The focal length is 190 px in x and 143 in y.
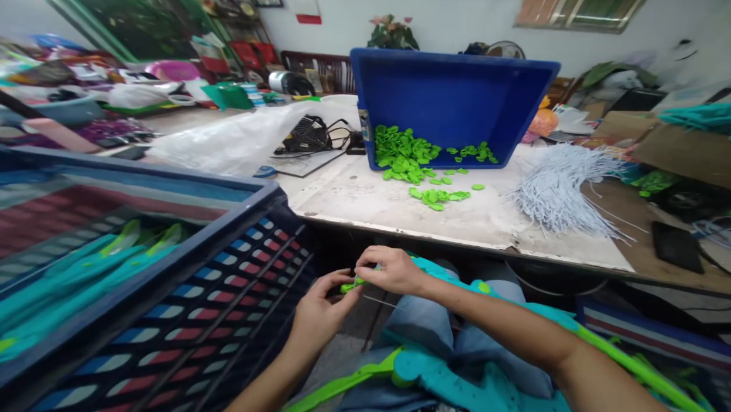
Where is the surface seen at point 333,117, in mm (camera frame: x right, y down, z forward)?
(-91, -383, 669)

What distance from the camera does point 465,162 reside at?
1.943 feet

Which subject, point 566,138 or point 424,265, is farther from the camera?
point 566,138

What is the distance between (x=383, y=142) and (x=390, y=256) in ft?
1.769

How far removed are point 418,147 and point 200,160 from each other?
627 millimetres

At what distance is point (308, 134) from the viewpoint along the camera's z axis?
27.28 inches

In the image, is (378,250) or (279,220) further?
(279,220)

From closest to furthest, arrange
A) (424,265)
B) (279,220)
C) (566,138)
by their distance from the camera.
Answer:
1. (424,265)
2. (279,220)
3. (566,138)

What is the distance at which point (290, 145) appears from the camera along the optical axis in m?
0.735

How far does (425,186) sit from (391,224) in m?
0.195

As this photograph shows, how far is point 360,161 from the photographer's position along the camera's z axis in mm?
672

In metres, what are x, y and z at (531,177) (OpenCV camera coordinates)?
(0.530, -0.125, 0.479)

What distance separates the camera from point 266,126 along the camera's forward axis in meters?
0.612

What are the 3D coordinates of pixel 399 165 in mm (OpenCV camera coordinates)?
(109, -165, 574)

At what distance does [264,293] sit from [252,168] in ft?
1.362

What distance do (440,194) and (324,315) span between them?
0.393m

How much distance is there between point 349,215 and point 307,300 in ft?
0.822

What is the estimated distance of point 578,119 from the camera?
106.3 centimetres

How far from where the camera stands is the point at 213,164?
612mm

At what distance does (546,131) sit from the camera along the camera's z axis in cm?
57.2

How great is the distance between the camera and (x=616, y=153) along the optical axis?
1.378 ft

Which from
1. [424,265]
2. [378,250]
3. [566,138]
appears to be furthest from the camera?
[566,138]
